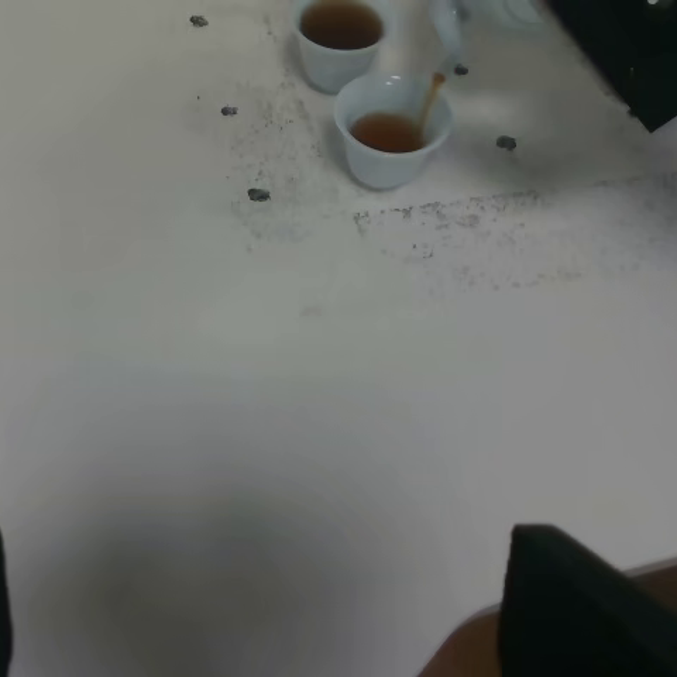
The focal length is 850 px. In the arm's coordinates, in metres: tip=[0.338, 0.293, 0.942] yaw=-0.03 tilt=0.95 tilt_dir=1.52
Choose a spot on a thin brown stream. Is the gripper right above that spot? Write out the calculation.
Thin brown stream: at (429, 96)
Going straight down, the gripper lands: below the image
Error right in the image ≈ 0.098 m
Error up in the image ≈ 0.284 m
Image right, in the arm's axes = (cos(yaw), sin(yaw)) = (cos(-0.03), sin(-0.03)) = (1.000, -0.030)
Image up, in the arm's axes = (-sin(yaw), cos(yaw)) = (0.030, 1.000)
Move = error right × image right + error up × image up = 0.098 × (1.000, -0.030) + 0.284 × (0.030, 1.000) = (0.107, 0.281) m
Goal = tip + move = (0.338, 0.293) + (0.107, 0.281) = (0.445, 0.574) m
Distance to move = √(0.107² + 0.281²) = 0.301 m
Lined up (within 0.02 m)? 0.301 ≥ 0.02, so no
